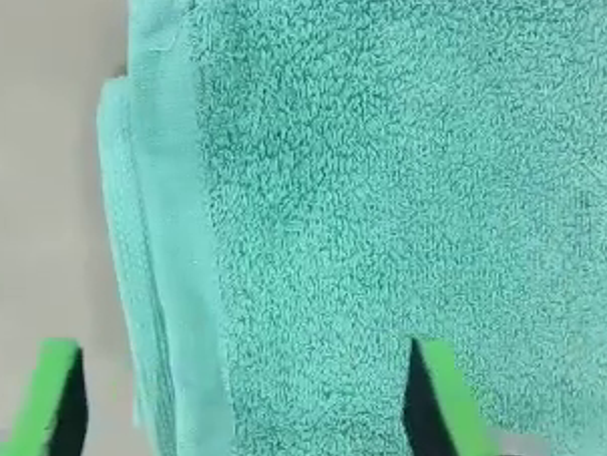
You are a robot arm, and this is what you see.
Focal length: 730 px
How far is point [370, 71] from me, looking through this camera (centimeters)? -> 18.4
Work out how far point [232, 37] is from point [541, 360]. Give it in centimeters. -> 13.4
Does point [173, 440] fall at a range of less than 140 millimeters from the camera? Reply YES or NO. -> NO
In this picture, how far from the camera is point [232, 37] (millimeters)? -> 179
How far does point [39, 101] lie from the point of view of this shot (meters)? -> 0.210
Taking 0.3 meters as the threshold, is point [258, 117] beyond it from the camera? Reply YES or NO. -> NO
